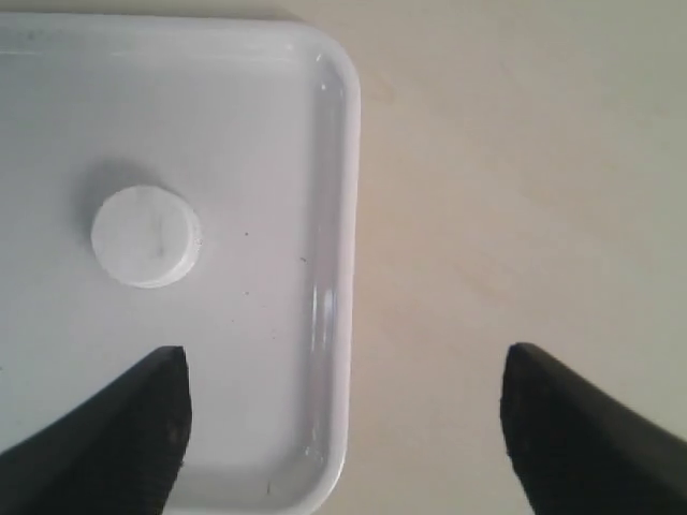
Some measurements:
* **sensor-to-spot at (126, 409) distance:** 8.8 cm
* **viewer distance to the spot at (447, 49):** 23.0 cm
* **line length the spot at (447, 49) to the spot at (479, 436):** 16.2 cm
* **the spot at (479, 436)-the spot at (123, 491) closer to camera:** the spot at (123, 491)
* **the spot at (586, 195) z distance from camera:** 22.2 cm
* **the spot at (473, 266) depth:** 22.0 cm
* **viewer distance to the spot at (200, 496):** 20.8 cm
